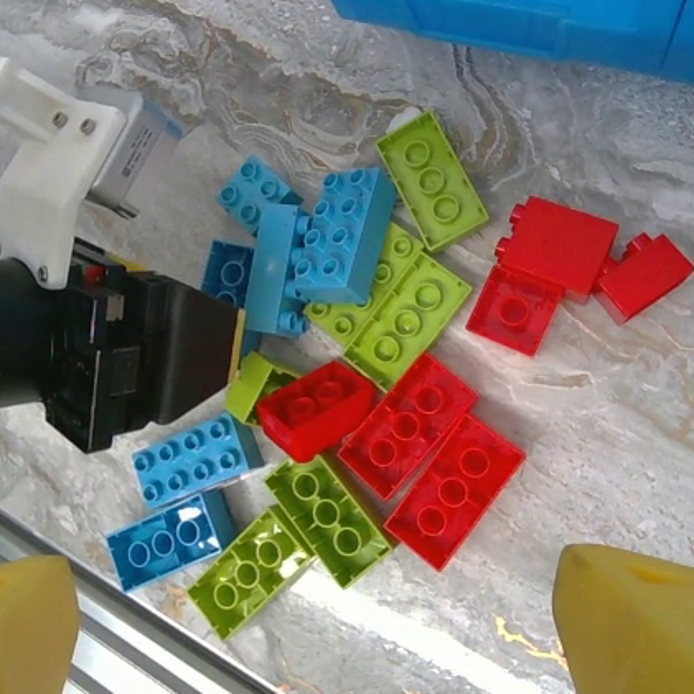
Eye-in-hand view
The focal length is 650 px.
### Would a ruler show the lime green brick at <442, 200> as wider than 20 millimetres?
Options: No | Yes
Yes

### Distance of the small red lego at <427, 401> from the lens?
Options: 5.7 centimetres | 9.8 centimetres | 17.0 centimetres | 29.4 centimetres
29.4 centimetres

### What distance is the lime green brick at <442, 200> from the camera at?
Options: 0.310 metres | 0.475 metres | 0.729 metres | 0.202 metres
0.310 metres

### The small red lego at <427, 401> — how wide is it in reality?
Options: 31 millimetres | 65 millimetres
31 millimetres

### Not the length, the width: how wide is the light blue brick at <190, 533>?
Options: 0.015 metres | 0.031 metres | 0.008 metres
0.031 metres

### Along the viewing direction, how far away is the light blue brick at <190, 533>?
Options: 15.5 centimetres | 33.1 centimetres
33.1 centimetres

